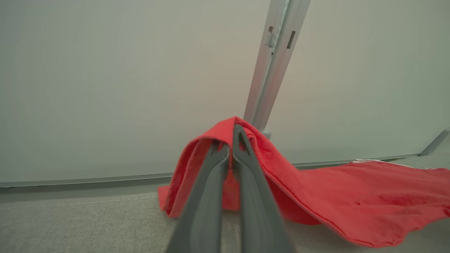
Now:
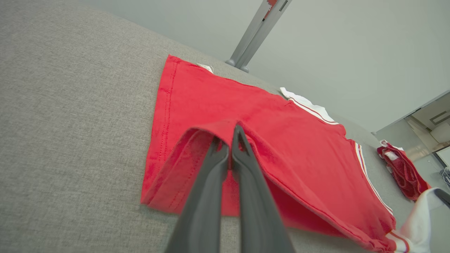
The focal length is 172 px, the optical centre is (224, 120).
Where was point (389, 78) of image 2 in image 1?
out of view
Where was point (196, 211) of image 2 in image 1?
on the gripper
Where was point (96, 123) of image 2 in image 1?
out of view
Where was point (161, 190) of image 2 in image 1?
moved
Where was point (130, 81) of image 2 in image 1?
out of view
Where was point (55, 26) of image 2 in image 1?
out of view
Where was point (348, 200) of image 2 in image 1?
out of view
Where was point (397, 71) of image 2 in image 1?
out of view
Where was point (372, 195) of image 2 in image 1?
out of view
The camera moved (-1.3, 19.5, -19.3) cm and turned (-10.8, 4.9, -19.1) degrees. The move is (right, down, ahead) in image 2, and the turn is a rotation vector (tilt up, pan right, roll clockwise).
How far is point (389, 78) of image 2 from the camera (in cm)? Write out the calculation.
In image 1: out of view, so can't triangulate
Depth by eye ≈ 74.6 cm
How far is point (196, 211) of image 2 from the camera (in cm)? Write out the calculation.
In image 1: it moves with the camera, so can't triangulate
Depth by eye ≈ 5.6 cm
